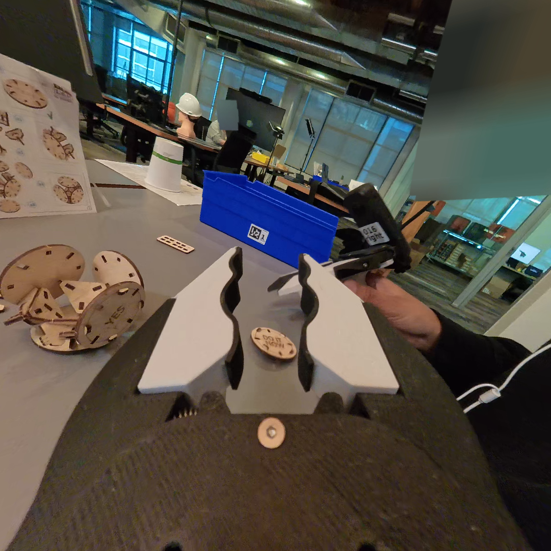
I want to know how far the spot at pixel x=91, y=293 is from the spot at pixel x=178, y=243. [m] roughly 0.194 m
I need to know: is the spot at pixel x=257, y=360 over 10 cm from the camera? yes
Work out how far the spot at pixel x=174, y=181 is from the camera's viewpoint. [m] 0.596 m from the camera.
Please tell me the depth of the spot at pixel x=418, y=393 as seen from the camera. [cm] About 6.2 cm.
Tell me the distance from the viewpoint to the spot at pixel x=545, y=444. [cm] Close to 16.1 cm.
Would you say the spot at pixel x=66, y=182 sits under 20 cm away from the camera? no
